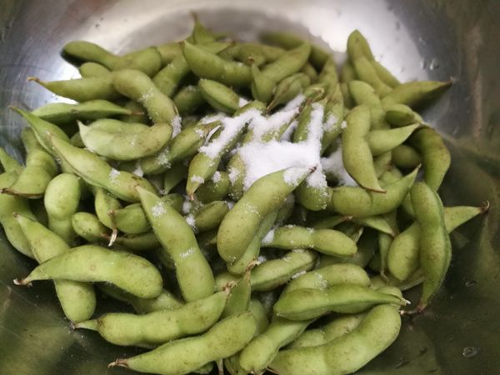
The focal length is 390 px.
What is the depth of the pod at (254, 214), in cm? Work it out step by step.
Edge pixels: (304, 166), (224, 260)
Real size ≈ 5.7 cm
Size in the image = √((304 - 224)² + (260 - 166)²) = 123 px
Distance from the camera = focal length · real size / size in the image = 390 · 5.7 / 123 = 18.1 cm
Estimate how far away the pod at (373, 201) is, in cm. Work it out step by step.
Edge pixels: (331, 203), (414, 181)
Real size ≈ 4.3 cm
Size in the image = √((414 - 331)² + (203 - 181)²) = 86 px
Distance from the camera = focal length · real size / size in the image = 390 · 4.3 / 86 = 19.5 cm
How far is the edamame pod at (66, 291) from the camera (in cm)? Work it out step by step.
Edge pixels: (22, 214), (80, 322)
Real size ≈ 5.6 cm
Size in the image = √((80 - 22)² + (322 - 214)²) = 123 px
Distance from the camera = focal length · real size / size in the image = 390 · 5.6 / 123 = 17.8 cm
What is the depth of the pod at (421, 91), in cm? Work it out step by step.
Edge pixels: (382, 98), (452, 84)
Real size ≈ 4.1 cm
Size in the image = √((452 - 382)² + (98 - 84)²) = 71 px
Distance from the camera = focal length · real size / size in the image = 390 · 4.1 / 71 = 22.5 cm
